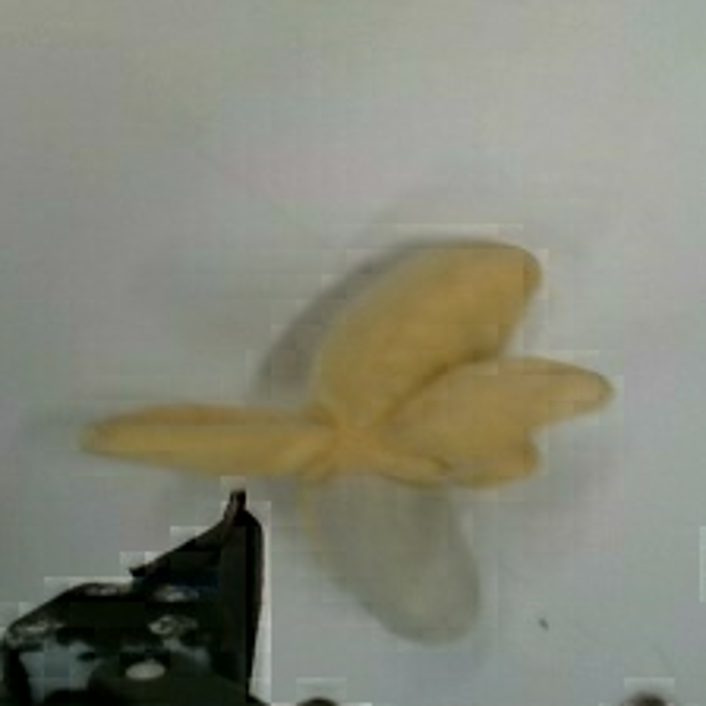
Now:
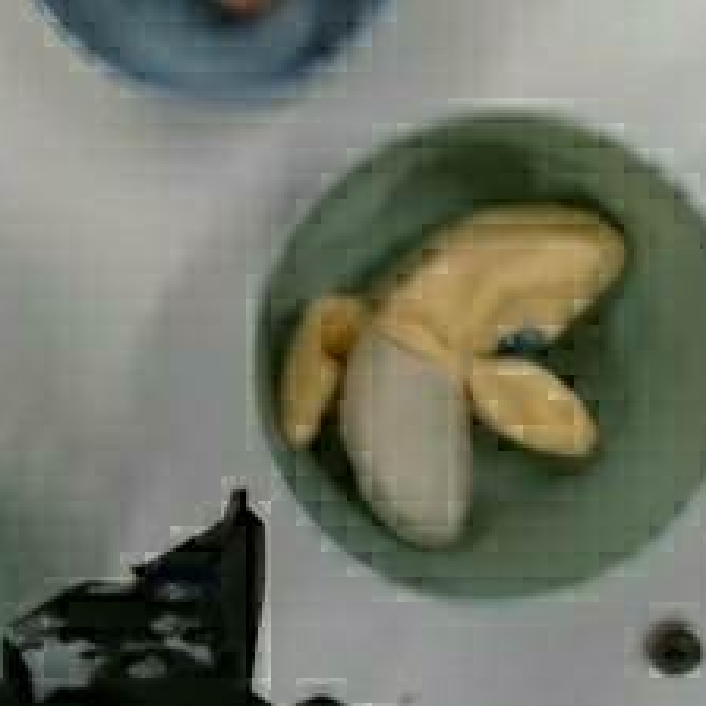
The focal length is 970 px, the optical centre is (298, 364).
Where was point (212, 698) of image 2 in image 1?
on the gripper
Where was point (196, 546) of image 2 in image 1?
on the gripper
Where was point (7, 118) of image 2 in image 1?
out of view
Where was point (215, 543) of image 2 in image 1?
on the gripper
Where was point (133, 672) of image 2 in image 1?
on the gripper
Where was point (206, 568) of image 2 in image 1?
on the gripper
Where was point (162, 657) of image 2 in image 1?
on the gripper
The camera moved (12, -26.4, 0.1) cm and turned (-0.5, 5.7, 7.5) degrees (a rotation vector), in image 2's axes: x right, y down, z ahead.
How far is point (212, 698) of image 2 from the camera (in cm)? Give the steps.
Same point in image 1: it moves with the camera, so can't triangulate
Estimated depth ≈ 9.6 cm
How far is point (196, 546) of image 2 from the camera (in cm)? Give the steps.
Same point in image 1: it moves with the camera, so can't triangulate
Estimated depth ≈ 13.8 cm
